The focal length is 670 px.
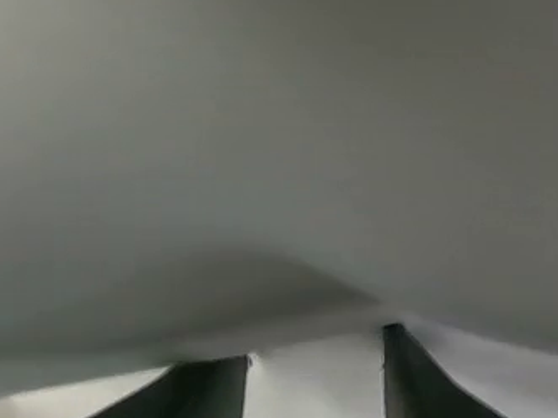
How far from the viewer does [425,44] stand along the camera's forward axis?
0.297ft

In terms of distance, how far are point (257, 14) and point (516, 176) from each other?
0.153 ft

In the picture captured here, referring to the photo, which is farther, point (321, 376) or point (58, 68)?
point (321, 376)

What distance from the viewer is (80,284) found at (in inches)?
5.37

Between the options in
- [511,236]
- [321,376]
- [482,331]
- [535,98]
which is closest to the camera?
[535,98]

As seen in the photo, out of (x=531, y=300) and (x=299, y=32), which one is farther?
(x=531, y=300)

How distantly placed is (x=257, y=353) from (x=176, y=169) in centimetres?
5.6

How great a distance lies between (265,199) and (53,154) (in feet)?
0.12

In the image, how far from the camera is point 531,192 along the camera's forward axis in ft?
0.34

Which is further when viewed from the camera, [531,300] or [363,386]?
[363,386]

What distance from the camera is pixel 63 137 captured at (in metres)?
0.11

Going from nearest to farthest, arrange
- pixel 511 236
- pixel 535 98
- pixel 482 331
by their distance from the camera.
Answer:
pixel 535 98 < pixel 511 236 < pixel 482 331

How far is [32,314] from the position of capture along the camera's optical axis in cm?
14.5

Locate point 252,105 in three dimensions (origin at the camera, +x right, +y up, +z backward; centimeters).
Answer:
(-0.4, 1.6, -10.4)

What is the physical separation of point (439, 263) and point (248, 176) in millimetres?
39

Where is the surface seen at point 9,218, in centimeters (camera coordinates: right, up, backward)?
(-5.0, -0.2, -12.7)

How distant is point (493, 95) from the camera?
94mm

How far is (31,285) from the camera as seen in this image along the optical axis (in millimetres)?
138

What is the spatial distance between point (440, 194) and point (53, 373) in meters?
0.10

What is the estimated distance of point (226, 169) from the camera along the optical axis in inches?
4.45

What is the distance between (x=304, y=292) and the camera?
0.13m

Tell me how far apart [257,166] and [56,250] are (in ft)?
0.15

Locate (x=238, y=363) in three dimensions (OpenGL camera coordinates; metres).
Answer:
(-0.008, -0.031, -0.134)
